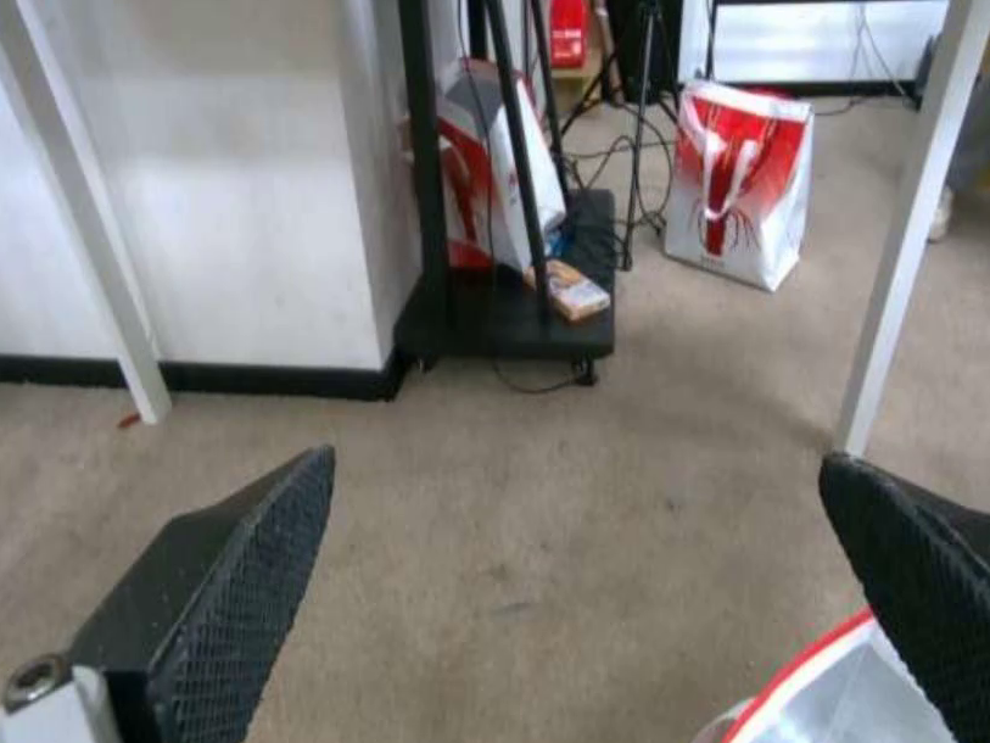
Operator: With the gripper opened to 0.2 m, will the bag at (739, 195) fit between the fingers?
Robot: no
